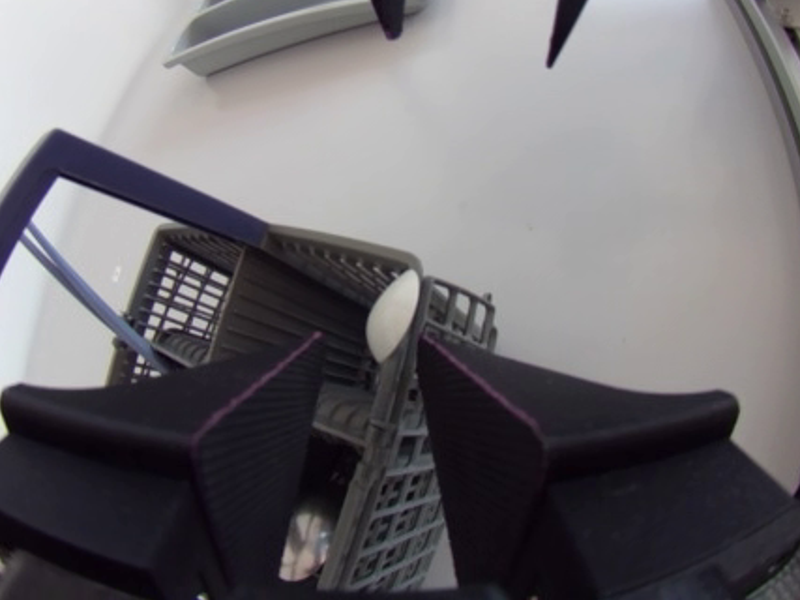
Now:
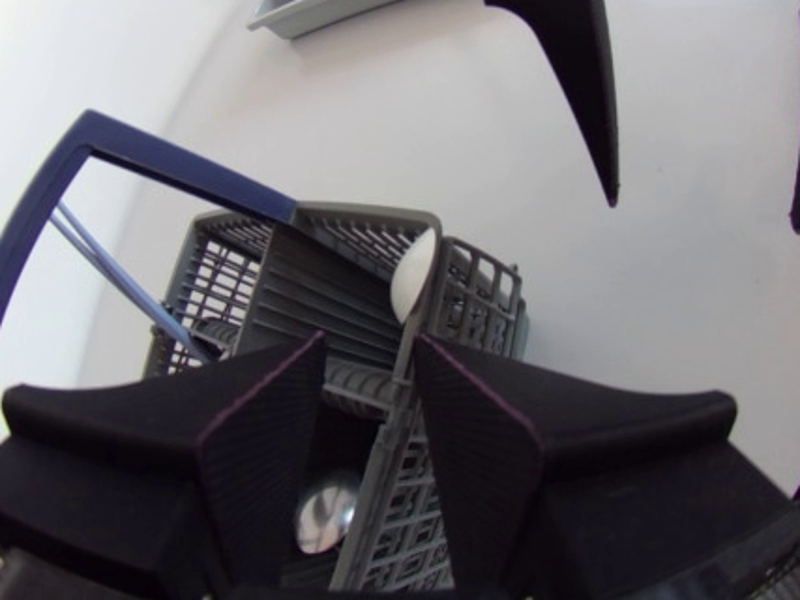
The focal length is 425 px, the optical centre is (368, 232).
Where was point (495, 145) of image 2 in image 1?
[383, 199]
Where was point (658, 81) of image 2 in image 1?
[547, 133]
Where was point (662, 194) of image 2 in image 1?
[539, 251]
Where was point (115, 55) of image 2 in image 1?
[46, 86]
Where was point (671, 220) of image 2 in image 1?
[546, 277]
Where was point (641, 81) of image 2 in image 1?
[530, 133]
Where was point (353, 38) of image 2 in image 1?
[264, 78]
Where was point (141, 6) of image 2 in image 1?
[71, 35]
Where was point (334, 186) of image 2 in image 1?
hidden
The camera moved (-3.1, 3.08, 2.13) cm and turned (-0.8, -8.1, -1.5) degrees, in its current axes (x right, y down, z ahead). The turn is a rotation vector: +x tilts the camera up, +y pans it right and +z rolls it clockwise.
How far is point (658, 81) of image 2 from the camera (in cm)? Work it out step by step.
In image 1: (547, 133)
Lens distortion: too large to triangulate
Depth by eye ≈ 20.7 cm
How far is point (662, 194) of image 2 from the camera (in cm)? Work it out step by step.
In image 1: (539, 251)
Lens distortion: too large to triangulate
Depth by eye ≈ 18.7 cm
